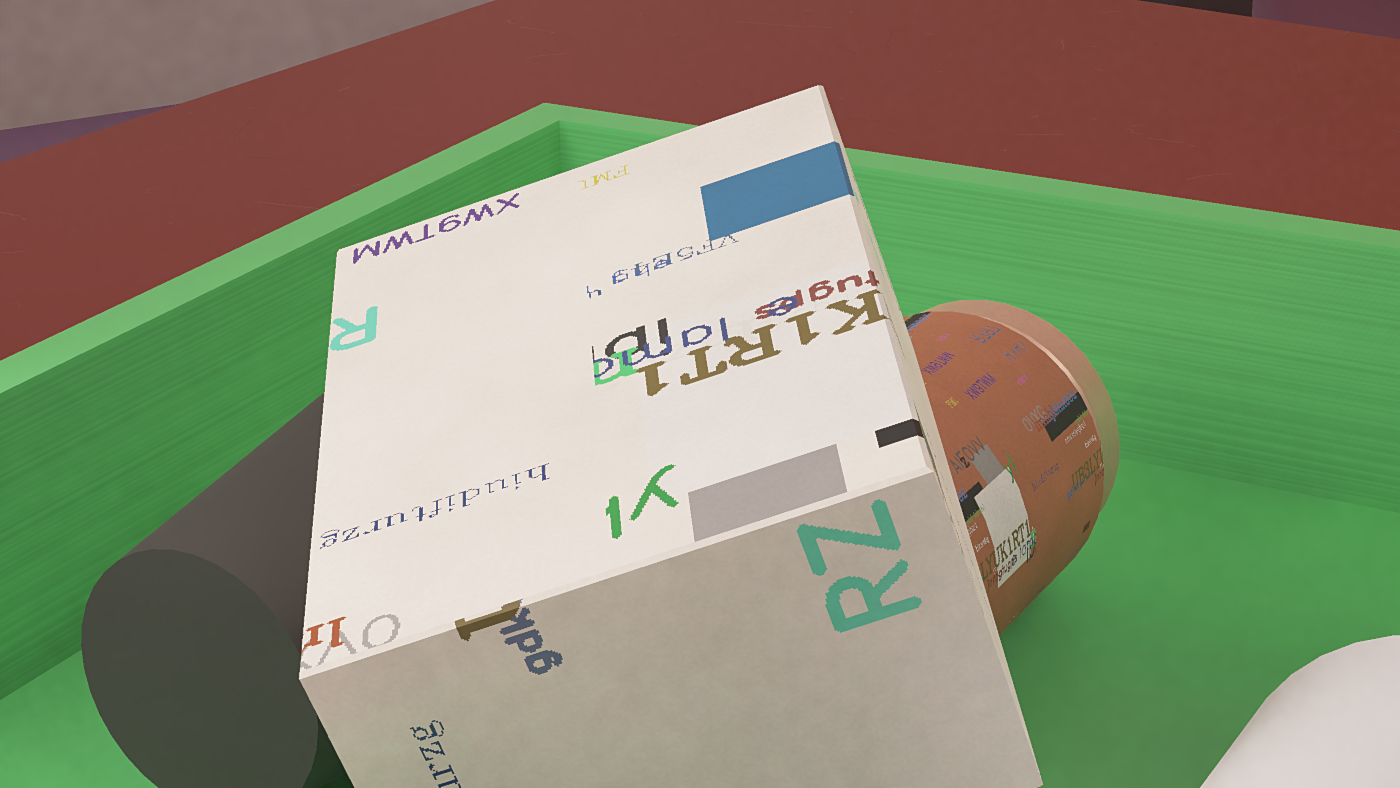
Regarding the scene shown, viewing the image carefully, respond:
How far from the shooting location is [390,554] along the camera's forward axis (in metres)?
0.439

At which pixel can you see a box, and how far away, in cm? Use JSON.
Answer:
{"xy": [647, 492], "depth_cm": 42.9}

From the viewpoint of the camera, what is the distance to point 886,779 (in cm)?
43.6

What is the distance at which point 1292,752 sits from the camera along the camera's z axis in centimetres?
42.2

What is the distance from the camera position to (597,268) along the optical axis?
499 millimetres

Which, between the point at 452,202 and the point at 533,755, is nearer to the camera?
the point at 533,755

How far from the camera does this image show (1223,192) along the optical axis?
98.3 centimetres

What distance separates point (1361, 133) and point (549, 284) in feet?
2.030

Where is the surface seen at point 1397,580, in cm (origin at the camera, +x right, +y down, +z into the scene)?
(17.3, 4.6, 68.6)

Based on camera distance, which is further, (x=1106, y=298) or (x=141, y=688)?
(x=1106, y=298)

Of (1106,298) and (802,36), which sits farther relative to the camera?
(802,36)

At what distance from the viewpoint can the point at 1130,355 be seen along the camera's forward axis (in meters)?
0.746

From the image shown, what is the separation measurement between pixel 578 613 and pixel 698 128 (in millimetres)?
147

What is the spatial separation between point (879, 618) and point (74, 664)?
0.290 metres

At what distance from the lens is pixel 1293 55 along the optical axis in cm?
115.1

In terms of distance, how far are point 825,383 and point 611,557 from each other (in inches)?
1.88

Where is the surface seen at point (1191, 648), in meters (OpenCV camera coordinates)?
(0.116, 0.060, 0.654)

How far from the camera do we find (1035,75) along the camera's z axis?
112.6 cm
